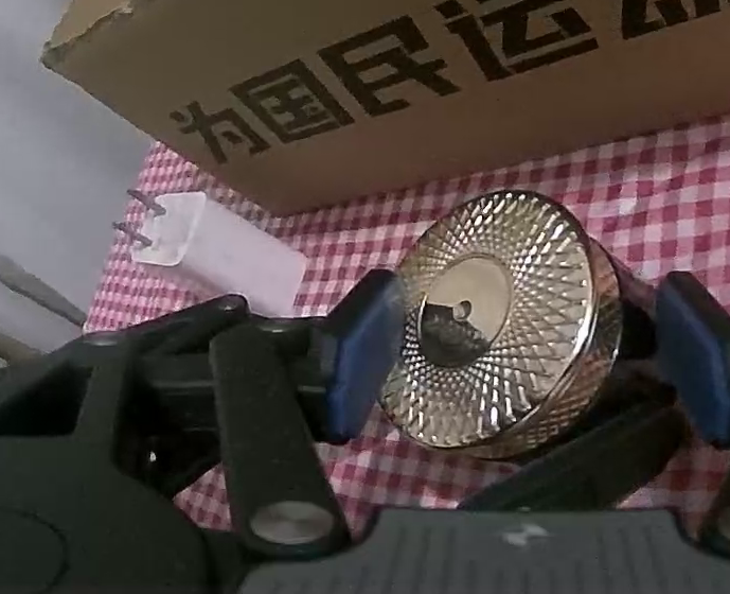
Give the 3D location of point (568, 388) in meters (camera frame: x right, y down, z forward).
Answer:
(0.034, 0.016, 0.130)

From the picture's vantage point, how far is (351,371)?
4.16 inches

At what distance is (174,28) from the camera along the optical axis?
0.213m

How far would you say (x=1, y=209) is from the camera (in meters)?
1.272

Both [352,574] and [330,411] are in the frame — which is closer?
[352,574]

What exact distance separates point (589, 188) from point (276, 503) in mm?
178

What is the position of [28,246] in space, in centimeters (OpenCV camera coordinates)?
(-60.1, -6.1, 130.8)

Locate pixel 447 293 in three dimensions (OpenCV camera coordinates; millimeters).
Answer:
(16, -1, 153)

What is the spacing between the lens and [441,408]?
145 mm

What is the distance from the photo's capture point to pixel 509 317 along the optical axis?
140 mm

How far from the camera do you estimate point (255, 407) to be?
0.084 m

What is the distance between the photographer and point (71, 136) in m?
1.362

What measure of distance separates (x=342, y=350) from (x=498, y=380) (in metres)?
0.042

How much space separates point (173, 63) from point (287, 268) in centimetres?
9.8

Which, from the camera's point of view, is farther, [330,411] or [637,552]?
[330,411]

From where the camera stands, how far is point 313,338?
0.352ft

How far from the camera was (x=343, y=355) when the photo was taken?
10.5 cm

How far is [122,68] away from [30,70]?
121.4 cm

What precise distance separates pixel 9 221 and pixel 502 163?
123.9 centimetres
